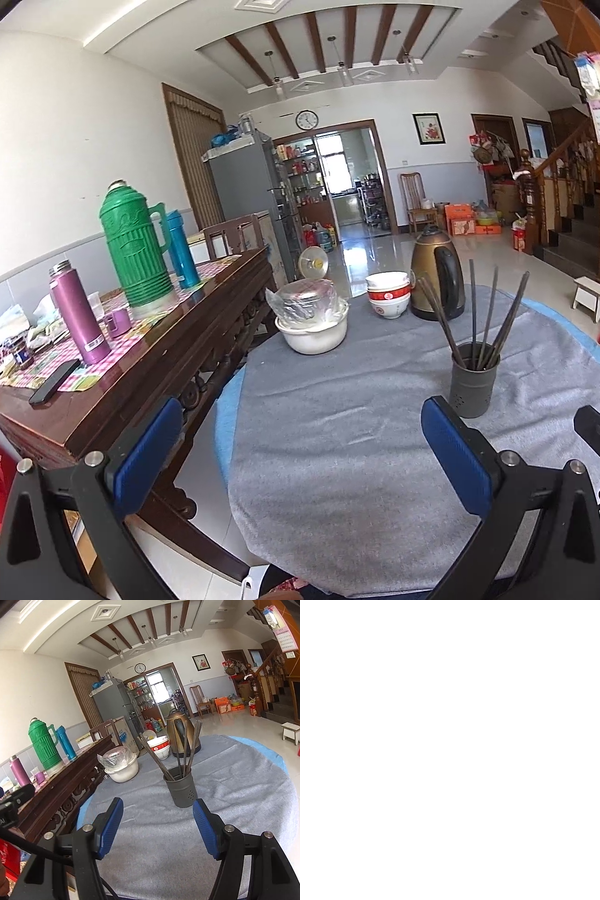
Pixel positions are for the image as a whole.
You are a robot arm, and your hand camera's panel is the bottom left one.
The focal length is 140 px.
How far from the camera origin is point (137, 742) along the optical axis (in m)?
3.08

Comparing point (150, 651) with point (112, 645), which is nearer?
point (112, 645)

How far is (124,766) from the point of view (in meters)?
0.63

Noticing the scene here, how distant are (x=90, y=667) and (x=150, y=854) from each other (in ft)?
13.94

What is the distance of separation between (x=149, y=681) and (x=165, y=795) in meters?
4.80

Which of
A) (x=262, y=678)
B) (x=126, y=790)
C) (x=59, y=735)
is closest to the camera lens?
(x=126, y=790)

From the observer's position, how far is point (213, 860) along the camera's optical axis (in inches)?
7.57

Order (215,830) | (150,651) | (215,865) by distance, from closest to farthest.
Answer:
(215,830), (215,865), (150,651)

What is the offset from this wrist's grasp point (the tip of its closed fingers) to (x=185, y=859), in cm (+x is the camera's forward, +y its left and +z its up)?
(9.5, -6.5, -17.5)

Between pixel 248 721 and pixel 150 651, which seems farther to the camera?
pixel 150 651

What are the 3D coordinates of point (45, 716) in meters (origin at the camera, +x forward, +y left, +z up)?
(1.572, 1.472, 0.516)

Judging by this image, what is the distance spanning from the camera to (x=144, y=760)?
2.801ft

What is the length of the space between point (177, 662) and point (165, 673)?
591mm

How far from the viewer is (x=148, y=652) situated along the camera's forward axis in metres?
3.93

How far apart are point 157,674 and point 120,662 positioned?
4.426 ft

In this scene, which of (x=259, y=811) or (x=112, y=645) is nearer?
(x=259, y=811)

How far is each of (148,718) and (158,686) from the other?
3.984 ft

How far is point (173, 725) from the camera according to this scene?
0.65m

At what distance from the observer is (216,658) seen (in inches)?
146.51

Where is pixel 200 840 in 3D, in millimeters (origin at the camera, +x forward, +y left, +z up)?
(250, -111, -197)

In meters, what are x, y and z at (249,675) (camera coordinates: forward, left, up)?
(2.105, -2.012, 1.623)

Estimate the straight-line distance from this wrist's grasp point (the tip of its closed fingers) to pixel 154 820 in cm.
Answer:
28.9

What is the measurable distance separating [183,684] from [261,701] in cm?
262.4

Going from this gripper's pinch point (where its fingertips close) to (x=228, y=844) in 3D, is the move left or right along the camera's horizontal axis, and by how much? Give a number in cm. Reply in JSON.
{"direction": "right", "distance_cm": 3.7}

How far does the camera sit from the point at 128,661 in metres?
4.09

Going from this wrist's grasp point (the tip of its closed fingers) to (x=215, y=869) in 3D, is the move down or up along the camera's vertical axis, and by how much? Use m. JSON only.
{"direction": "down", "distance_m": 0.171}

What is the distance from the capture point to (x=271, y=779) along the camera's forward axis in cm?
29.0
